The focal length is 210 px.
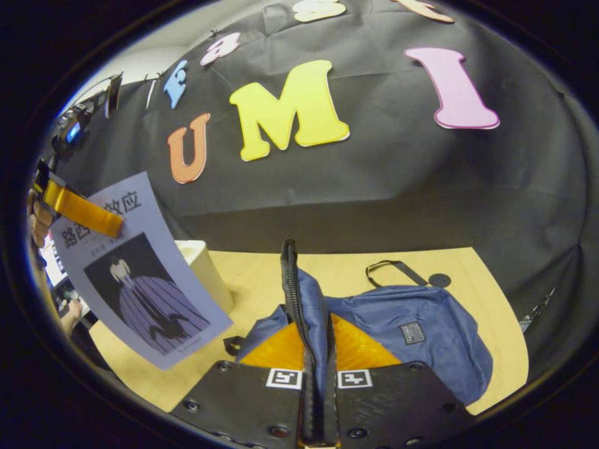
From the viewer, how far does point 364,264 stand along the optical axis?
0.49 metres

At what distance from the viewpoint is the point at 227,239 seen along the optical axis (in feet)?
2.41

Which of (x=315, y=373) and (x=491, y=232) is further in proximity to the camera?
(x=491, y=232)

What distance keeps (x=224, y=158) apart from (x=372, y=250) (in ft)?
1.91

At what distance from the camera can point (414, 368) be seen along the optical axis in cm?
5.6

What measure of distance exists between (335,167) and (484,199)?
39.2 cm

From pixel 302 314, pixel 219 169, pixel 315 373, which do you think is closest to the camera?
pixel 315 373

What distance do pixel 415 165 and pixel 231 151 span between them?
54.6 cm

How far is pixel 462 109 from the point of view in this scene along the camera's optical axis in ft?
0.80

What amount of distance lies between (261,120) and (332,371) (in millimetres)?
630

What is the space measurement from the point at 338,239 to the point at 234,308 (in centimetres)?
34.6

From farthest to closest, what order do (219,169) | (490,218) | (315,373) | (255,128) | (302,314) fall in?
(219,169) > (255,128) > (490,218) > (302,314) > (315,373)

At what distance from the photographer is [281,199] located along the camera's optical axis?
564mm

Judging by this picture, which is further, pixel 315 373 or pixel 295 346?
pixel 295 346

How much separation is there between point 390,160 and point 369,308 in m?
0.35

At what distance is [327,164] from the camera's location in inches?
18.55

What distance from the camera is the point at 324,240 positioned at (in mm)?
564

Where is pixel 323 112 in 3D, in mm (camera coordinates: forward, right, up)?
(425, 51, 321)

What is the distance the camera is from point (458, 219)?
380 millimetres

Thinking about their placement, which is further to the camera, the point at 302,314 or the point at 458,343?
the point at 458,343

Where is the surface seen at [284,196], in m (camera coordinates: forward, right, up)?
(0.557, -0.044, 0.091)

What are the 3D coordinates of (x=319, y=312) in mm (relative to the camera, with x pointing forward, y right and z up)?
(126, 13, -70)

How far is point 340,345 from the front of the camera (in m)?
0.10
